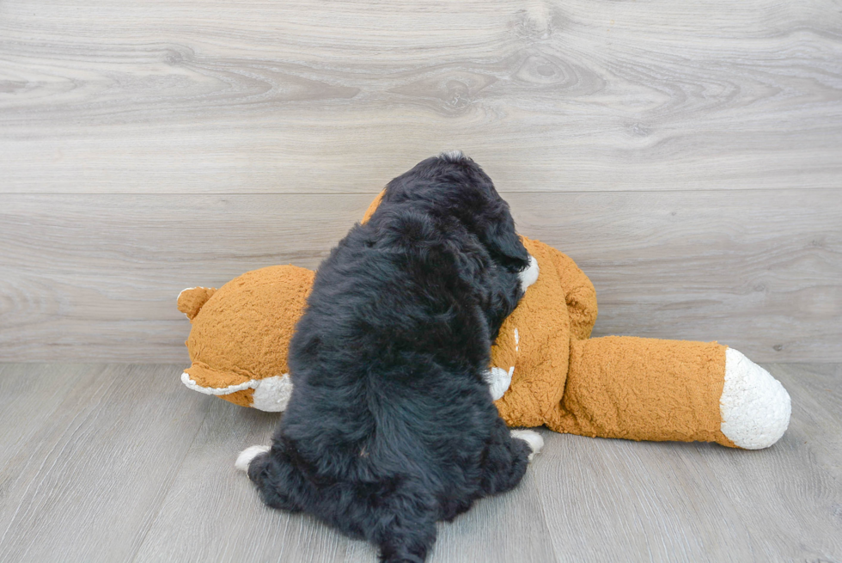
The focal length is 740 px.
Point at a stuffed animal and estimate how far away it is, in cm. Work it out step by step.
Position in the image: (521, 362)
Endpoints: (178, 306), (788, 396)
Size in pixels = √((788 − 178)² + (396 − 306)²) = 617 px
Physical size ≈ 53.0 cm
Depth = focal length × physical size ÷ size in pixels = 740 × 53.0 ÷ 617 = 63.6 cm
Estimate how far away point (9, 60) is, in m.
0.693
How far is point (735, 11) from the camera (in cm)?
68.3
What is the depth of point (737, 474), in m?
0.599
